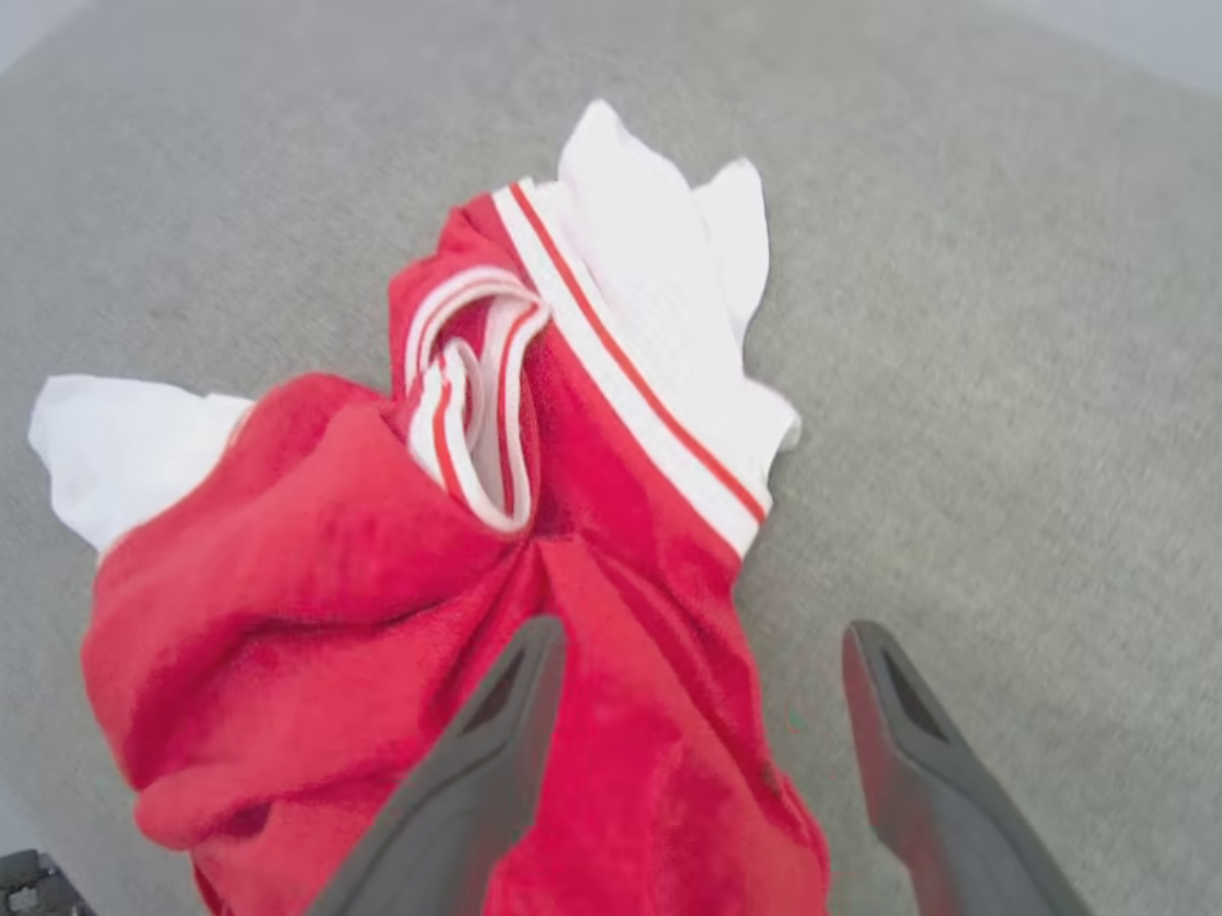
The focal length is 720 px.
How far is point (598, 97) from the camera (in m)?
0.285
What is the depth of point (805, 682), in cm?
19.8
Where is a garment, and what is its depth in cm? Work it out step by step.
Location: (516, 491)
Edges: (93, 617), (739, 564)
Size in pixels = √((739 − 93)² + (617 − 564)²) = 648 px
Real size ≈ 16.4 cm
Distance from the camera = focal length × real size / size in pixels = 720 × 16.4 / 648 = 18.2 cm
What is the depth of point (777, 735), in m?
0.195
